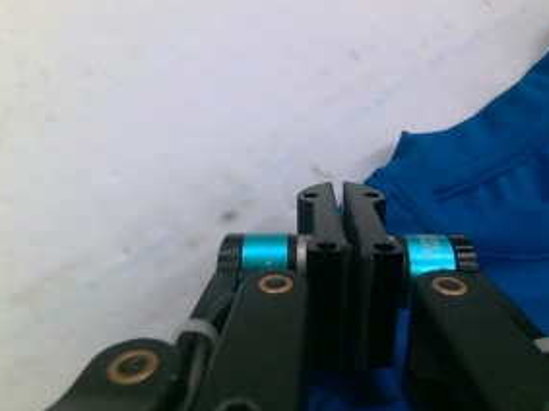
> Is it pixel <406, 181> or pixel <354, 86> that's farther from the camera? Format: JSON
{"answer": "pixel <354, 86>"}
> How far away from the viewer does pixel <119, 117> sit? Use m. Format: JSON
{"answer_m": 0.137}
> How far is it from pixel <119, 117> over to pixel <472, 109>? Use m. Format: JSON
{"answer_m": 0.124}
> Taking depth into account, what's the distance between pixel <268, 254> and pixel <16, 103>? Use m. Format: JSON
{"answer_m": 0.103}
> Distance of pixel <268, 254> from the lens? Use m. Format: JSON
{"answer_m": 0.087}
